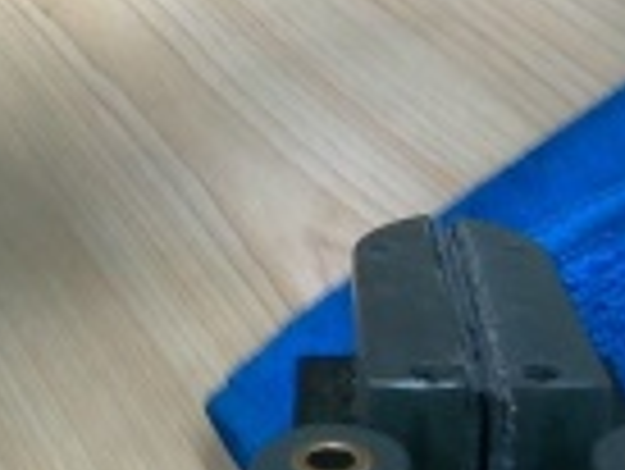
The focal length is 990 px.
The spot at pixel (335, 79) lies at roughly 24.1 centimetres from the camera.
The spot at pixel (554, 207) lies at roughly 20.5 centimetres from the camera.
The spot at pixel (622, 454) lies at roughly 7.1 centimetres from the camera.
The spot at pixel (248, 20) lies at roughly 26.0 centimetres from the camera.
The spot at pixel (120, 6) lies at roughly 27.2 centimetres from the camera.
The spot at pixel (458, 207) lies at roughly 21.1 centimetres from the camera.
